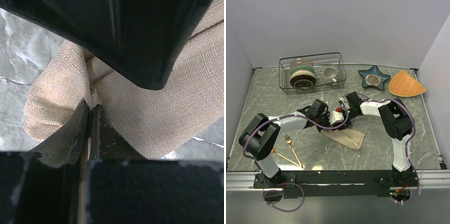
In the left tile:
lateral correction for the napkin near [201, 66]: Right
